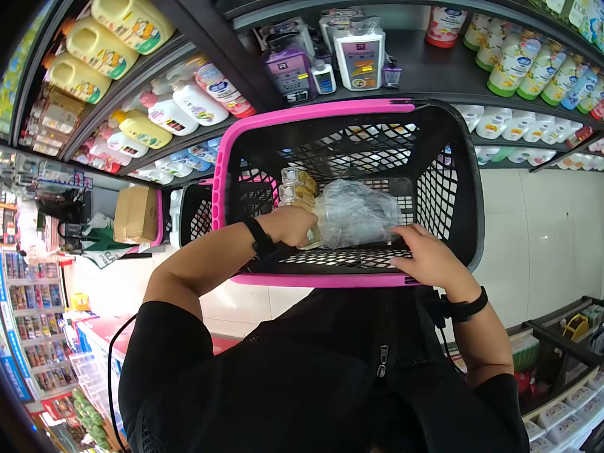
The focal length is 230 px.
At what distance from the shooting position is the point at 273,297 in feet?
4.61

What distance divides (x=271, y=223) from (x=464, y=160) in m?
0.40

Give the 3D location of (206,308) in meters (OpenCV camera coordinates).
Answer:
(-0.693, 0.579, 1.490)

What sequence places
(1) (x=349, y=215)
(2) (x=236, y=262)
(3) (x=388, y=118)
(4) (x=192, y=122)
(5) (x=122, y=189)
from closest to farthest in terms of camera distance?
(2) (x=236, y=262)
(3) (x=388, y=118)
(4) (x=192, y=122)
(1) (x=349, y=215)
(5) (x=122, y=189)

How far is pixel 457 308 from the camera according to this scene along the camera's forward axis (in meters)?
0.29

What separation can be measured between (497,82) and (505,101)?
0.280ft

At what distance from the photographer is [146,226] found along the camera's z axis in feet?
3.38

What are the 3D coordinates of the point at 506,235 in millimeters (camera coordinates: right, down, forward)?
(1298, 67, 1061)

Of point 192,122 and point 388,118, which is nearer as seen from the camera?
point 388,118

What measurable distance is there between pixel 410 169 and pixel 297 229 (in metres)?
0.47

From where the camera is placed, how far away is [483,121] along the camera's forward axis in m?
0.60

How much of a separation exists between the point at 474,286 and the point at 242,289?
1364 millimetres

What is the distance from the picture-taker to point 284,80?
0.46 m

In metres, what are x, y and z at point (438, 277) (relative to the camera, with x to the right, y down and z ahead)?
(0.212, 0.082, 0.313)

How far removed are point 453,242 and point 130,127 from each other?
953mm

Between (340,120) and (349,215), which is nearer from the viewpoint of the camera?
(340,120)

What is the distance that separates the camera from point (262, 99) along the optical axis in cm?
51.3

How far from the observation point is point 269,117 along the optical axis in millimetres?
485

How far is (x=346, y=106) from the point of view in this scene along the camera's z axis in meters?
0.43

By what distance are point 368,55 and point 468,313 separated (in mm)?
530

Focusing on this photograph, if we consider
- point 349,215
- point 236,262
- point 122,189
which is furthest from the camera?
point 122,189

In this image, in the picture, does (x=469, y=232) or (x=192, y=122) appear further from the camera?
(x=192, y=122)

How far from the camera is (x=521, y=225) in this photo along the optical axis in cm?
99.0
